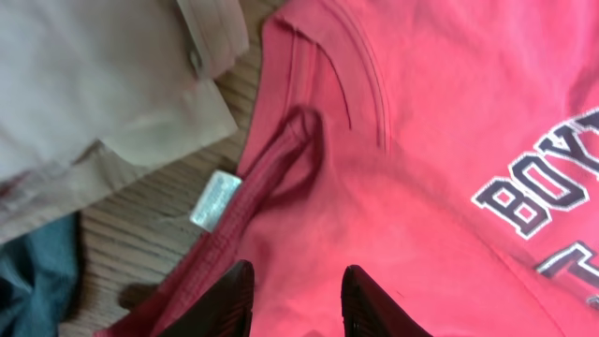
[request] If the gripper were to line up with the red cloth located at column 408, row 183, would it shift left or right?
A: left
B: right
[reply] B
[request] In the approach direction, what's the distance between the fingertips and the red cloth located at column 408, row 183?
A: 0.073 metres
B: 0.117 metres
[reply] A
